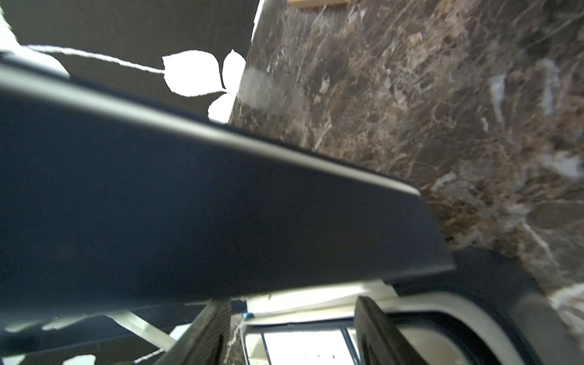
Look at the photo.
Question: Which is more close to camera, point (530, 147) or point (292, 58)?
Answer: point (530, 147)

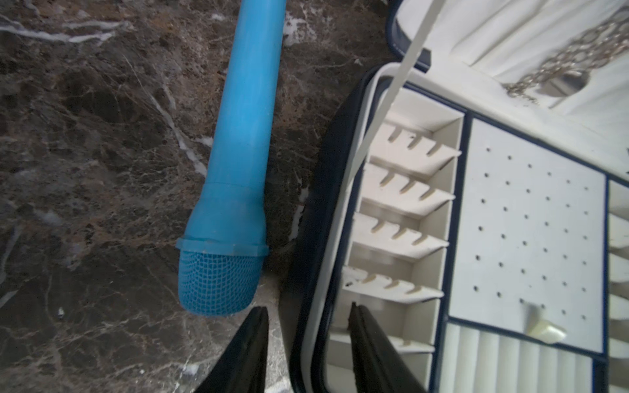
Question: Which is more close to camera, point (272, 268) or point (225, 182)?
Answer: point (225, 182)

